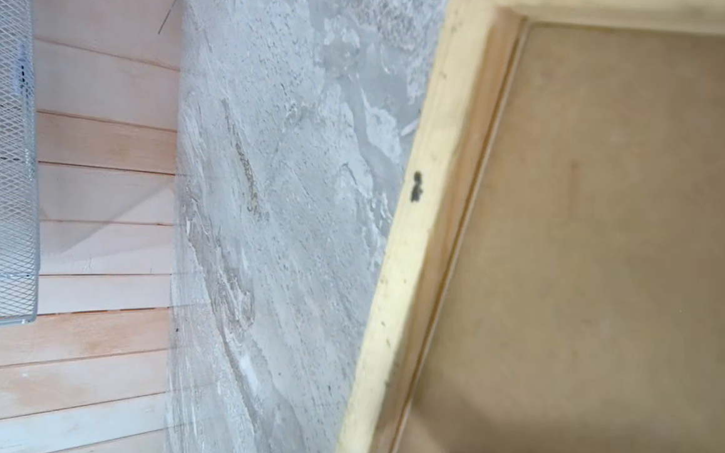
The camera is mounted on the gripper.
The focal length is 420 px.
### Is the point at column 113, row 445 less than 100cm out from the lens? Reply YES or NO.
YES

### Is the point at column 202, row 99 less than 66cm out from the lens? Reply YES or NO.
YES

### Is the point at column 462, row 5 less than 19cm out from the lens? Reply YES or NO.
YES

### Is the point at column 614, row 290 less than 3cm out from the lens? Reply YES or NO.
NO

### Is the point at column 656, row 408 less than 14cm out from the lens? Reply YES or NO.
YES

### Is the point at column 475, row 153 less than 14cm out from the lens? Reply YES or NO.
YES

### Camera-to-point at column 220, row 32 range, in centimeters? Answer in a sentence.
The camera sees the point at column 220, row 32 at a depth of 32.9cm.

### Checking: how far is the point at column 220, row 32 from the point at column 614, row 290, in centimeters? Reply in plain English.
Straight-line distance, the point at column 220, row 32 to the point at column 614, row 290: 33.6cm.

